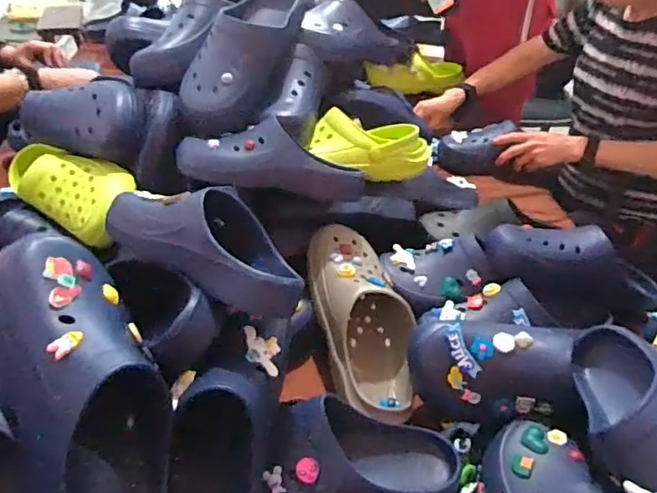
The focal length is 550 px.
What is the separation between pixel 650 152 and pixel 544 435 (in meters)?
0.736

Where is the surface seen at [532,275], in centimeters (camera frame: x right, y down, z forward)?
(29.5, 4.2, 79.3)

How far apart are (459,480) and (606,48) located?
961mm

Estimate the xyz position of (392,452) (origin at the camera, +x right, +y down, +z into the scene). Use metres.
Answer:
(0.071, 0.231, 0.623)

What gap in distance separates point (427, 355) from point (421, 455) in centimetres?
11.2

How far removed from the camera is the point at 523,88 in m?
1.406

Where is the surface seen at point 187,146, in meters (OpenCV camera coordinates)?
(-0.219, -0.156, 0.842)

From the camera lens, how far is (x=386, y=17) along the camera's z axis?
1610 millimetres

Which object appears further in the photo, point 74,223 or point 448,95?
point 448,95

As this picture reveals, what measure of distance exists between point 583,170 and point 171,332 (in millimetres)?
1064

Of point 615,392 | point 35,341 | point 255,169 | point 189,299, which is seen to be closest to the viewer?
point 35,341

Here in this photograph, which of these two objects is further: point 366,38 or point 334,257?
point 366,38

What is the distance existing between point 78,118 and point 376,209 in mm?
491

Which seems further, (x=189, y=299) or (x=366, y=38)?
(x=366, y=38)

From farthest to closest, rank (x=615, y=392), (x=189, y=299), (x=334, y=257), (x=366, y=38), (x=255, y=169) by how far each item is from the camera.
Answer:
1. (x=366, y=38)
2. (x=255, y=169)
3. (x=334, y=257)
4. (x=615, y=392)
5. (x=189, y=299)

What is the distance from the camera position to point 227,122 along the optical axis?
0.855m

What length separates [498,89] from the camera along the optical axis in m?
1.372

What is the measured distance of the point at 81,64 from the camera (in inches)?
59.03

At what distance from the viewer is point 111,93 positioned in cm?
82.4

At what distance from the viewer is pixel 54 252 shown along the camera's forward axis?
1.644 ft

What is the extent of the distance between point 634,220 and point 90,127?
106.1 cm

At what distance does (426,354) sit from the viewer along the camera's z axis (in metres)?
0.638

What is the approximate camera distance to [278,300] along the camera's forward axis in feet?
1.812
